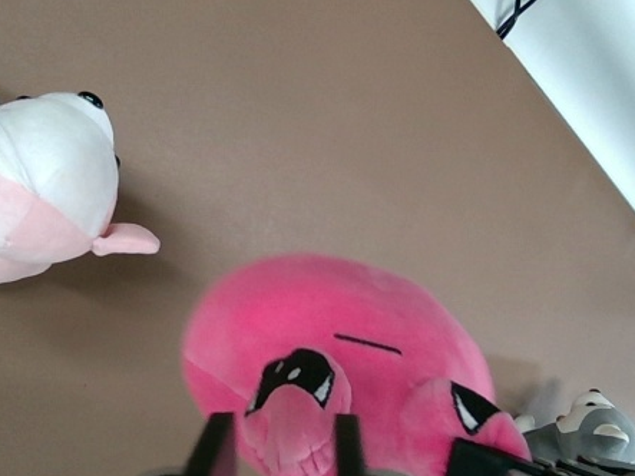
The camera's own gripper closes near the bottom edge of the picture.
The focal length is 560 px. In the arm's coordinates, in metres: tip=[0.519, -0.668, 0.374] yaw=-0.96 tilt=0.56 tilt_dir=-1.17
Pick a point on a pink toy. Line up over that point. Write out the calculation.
Pink toy: pixel (300, 340)
Where the gripper would land: (79, 260)
Gap right in the picture ≈ 0.060 m
Gap up in the picture ≈ -0.002 m
Picture right, in the arm's axes = (cos(yaw), sin(yaw)) = (cos(-0.96), sin(-0.96)) = (0.574, -0.819)
Picture up, in the arm's axes = (-sin(yaw), cos(yaw)) = (0.819, 0.574)
Move = gap right × picture right + gap up × picture up = 0.060 × (0.574, -0.819) + (-0.002) × (0.819, 0.574) = (0.033, -0.050) m
Goal = tip + move = (0.519, -0.668) + (0.033, -0.050) = (0.552, -0.718) m
Length of the move = √(0.033² + (-0.050)²) = 0.060 m
Lined up already (within 0.02 m)? 0.060 ≥ 0.02, so no
